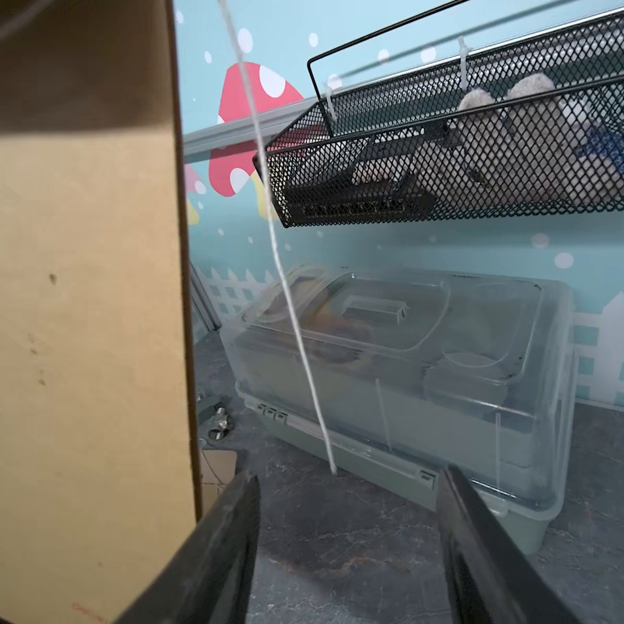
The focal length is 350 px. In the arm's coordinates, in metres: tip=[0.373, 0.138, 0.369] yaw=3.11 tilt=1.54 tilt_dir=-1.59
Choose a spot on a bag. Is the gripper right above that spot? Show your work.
Bag: pixel (17, 352)
Spot straight below the gripper: below the image
Error right in the image ≈ -0.122 m
Error up in the image ≈ 0.047 m
Image right, in the arm's axes = (cos(yaw), sin(yaw)) = (cos(3.11), sin(3.11)) = (-1.000, 0.032)
Image up, in the arm's axes = (-sin(yaw), cos(yaw)) = (-0.032, -1.000)
Move = error right × image right + error up × image up = -0.122 × (-1.000, 0.032) + 0.047 × (-0.032, -1.000) = (0.120, -0.051) m
Goal = tip + move = (0.373, 0.138) + (0.120, -0.051) = (0.493, 0.087) m
Length of the move = √(0.120² + (-0.051)²) = 0.130 m
Lined up (within 0.02 m)? 0.130 ≥ 0.02, so no
